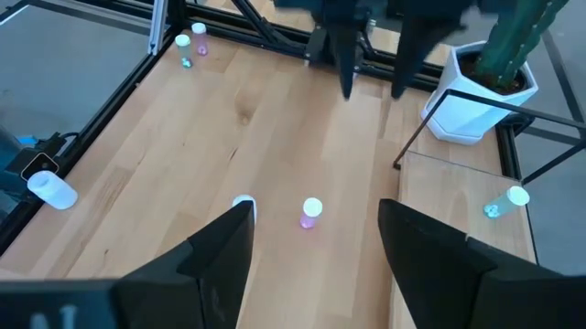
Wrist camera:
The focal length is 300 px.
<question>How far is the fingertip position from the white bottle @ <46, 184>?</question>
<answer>0.442 m</answer>
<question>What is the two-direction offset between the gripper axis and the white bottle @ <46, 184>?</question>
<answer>0.340 m left and 0.111 m down</answer>
